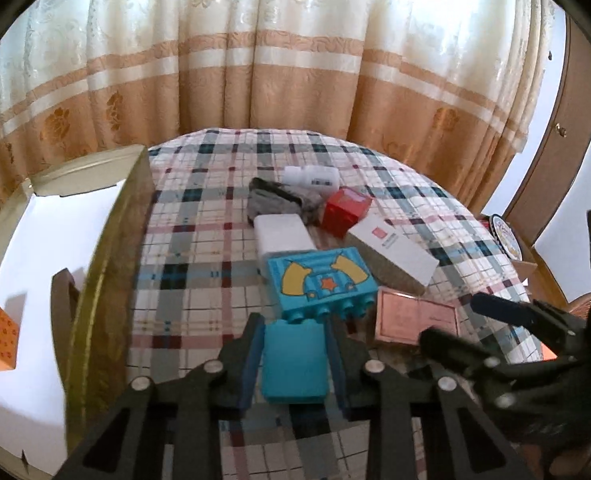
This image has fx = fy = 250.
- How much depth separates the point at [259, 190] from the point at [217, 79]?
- 146 millimeters
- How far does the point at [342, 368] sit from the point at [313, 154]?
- 306 millimeters
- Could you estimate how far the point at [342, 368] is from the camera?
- 76 millimeters
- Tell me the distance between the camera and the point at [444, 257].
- 219 millimeters
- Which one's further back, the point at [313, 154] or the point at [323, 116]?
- the point at [323, 116]
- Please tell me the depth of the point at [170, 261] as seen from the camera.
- 177 millimeters
